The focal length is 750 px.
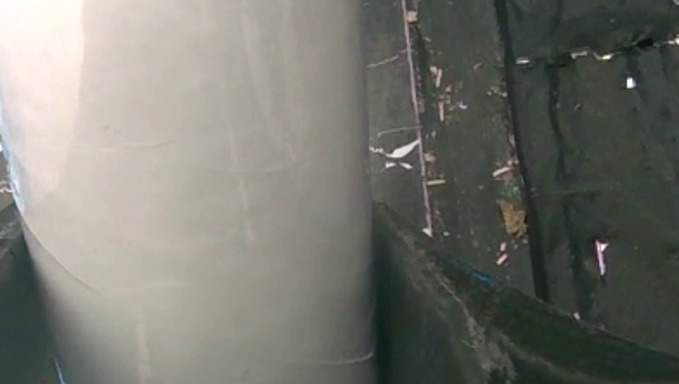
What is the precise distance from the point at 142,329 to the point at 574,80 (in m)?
0.229

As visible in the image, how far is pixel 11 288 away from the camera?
0.107 metres

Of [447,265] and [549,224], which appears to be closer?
[447,265]

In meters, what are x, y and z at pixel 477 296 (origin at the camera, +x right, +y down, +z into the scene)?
(0.017, 0.013, 0.100)

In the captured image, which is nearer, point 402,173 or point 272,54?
point 272,54

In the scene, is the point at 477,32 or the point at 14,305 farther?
the point at 477,32

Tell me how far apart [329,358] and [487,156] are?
19.5cm

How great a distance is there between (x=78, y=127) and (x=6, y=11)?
0.017 meters

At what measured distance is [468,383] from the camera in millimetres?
90

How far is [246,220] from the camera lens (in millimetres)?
98

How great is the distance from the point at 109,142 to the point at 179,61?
14mm

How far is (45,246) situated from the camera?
102 mm

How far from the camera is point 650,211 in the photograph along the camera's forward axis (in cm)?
28.2

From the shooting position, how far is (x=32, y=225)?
103 mm

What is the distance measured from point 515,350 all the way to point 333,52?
0.042 metres

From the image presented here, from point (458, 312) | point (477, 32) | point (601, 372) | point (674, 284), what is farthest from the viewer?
point (477, 32)

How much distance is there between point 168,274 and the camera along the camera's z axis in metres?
0.099

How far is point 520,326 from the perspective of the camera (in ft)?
0.298

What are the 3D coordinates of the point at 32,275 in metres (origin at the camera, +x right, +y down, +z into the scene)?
(-0.049, 0.014, 0.116)

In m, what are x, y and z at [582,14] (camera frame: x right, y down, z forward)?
(0.090, -0.068, 0.295)

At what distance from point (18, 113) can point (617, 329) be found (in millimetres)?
237

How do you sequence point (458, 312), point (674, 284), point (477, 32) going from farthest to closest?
point (477, 32)
point (674, 284)
point (458, 312)

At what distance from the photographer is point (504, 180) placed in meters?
0.295
